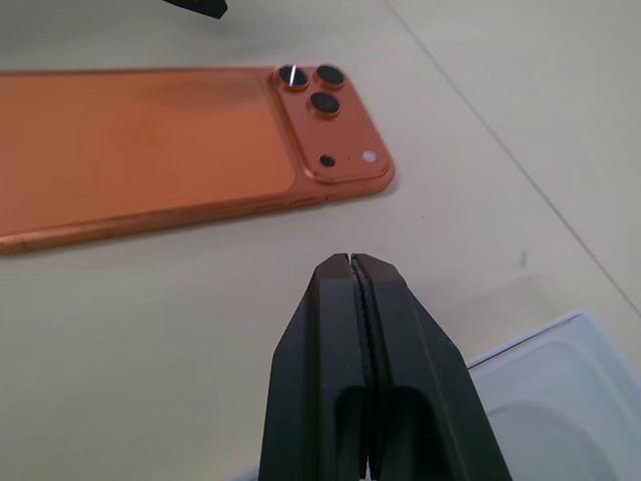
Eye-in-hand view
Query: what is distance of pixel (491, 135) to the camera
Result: Approximately 21.8 cm.
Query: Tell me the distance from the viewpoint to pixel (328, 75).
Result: Approximately 19.6 cm.
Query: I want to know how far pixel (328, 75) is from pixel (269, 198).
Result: Approximately 7.9 cm.
